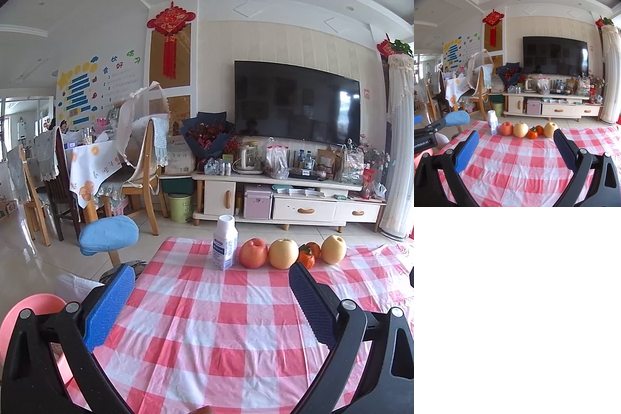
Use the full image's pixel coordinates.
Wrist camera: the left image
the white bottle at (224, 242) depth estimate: 46 centimetres.
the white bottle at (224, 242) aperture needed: 6 centimetres.
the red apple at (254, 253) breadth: 8 centimetres.
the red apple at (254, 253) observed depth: 47 centimetres.
